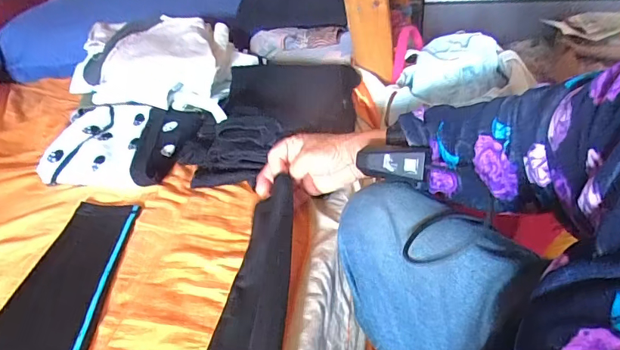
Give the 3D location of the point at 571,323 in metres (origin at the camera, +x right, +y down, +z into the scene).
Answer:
(0.132, 0.074, 0.219)

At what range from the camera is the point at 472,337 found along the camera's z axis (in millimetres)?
375

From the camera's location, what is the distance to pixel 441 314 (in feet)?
1.285

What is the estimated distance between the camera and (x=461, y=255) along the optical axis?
0.401 metres

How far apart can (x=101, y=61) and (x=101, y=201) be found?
25.3cm

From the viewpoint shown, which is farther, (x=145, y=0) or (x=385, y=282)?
(x=145, y=0)

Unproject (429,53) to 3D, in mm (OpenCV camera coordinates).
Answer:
(203, -205, 736)

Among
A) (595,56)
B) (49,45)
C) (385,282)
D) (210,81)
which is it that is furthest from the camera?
(595,56)

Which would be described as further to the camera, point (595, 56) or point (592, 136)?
point (595, 56)

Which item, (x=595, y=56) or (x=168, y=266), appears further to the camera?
(x=595, y=56)

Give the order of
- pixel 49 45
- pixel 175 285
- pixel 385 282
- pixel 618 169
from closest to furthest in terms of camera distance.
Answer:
pixel 618 169 → pixel 385 282 → pixel 175 285 → pixel 49 45

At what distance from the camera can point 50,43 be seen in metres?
0.992

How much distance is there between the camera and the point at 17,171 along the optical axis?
2.262 ft

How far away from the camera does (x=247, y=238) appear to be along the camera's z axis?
53.5 centimetres

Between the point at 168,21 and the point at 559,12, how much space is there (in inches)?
51.53

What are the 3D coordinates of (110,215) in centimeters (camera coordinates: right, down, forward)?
(-26.6, 5.4, 58.1)

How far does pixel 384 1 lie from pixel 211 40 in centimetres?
31.3

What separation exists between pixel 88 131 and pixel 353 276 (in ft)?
1.542

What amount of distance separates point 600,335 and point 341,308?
0.339m

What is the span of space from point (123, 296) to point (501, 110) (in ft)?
1.413

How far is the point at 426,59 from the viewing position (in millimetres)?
726

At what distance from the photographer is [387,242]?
42.4cm

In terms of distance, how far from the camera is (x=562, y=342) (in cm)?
21.5
